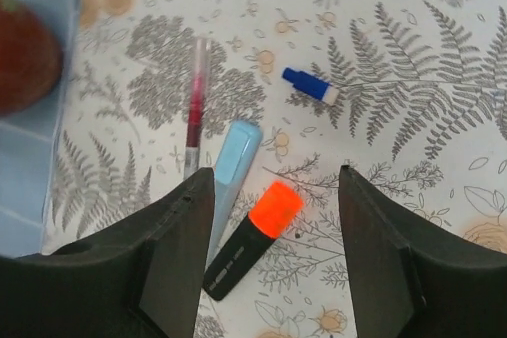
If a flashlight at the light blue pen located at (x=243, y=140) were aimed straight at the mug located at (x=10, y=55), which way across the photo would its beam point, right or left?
left
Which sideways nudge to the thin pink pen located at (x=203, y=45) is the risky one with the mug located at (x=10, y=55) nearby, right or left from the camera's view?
left
